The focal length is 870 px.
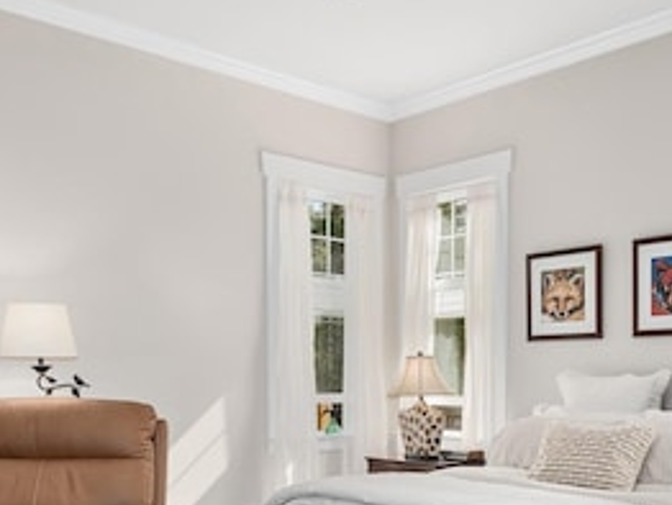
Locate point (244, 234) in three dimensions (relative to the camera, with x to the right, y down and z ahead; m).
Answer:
(-0.52, -0.08, 5.23)

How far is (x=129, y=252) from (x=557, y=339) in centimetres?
237

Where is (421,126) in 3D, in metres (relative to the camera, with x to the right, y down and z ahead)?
(0.57, -0.79, 5.82)

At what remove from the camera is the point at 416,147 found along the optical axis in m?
5.84

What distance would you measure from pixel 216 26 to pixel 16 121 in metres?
1.10

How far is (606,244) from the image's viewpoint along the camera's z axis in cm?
462

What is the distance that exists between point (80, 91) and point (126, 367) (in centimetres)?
141

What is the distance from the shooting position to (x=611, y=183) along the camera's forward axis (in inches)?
182

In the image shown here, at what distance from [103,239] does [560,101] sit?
2578mm

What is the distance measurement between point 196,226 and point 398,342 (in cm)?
158

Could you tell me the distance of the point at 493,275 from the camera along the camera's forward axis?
5169 mm

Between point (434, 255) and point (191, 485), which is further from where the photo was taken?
point (434, 255)

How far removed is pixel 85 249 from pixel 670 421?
2972mm

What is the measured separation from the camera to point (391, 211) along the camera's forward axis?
5.94 m

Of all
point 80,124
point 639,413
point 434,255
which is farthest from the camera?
point 434,255

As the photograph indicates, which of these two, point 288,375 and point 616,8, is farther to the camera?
point 288,375

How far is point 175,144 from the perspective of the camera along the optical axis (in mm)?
5003

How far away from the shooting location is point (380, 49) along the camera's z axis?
5.01m

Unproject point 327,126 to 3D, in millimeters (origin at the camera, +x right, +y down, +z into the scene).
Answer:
(-43, -762, 5706)

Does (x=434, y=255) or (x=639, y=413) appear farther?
(x=434, y=255)

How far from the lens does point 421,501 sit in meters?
2.88

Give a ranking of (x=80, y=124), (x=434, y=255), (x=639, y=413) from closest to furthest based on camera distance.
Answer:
(x=639, y=413)
(x=80, y=124)
(x=434, y=255)

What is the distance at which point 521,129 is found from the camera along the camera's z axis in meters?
5.15
